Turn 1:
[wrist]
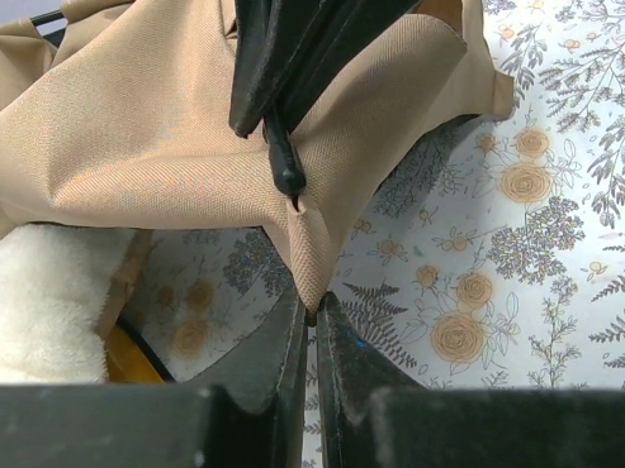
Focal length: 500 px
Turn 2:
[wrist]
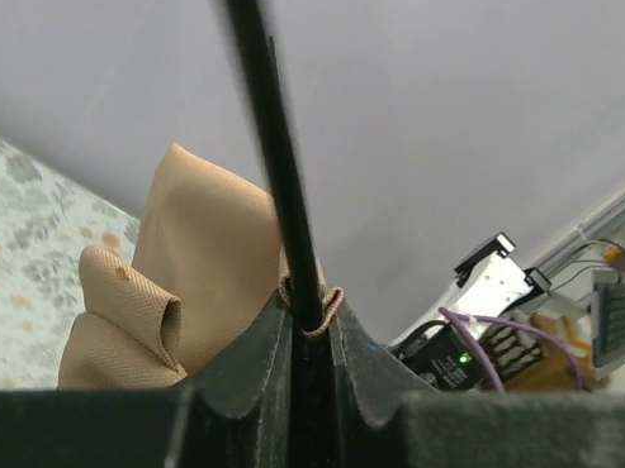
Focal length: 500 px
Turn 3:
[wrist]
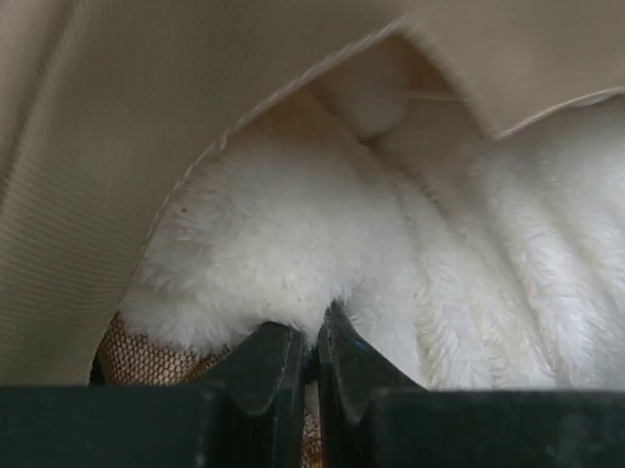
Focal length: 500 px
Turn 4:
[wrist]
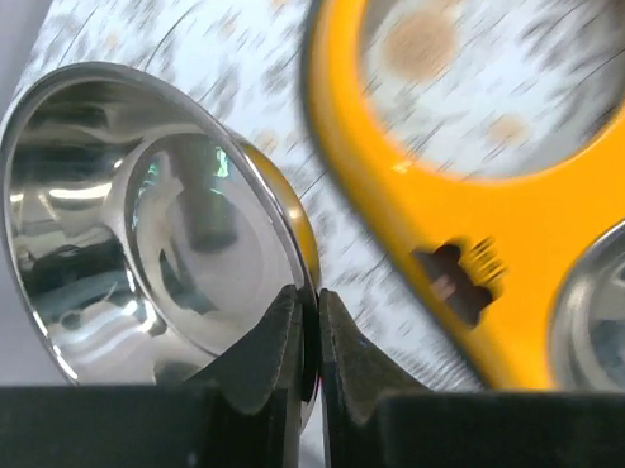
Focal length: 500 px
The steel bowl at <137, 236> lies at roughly 19.3 centimetres from the camera.
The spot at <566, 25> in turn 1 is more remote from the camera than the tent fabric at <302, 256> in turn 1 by 35.7 centimetres.
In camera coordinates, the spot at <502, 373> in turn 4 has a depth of 25.2 centimetres.
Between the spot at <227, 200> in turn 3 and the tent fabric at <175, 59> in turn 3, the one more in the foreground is the tent fabric at <175, 59> in turn 3.
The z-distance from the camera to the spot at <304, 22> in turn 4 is 30.2 centimetres.
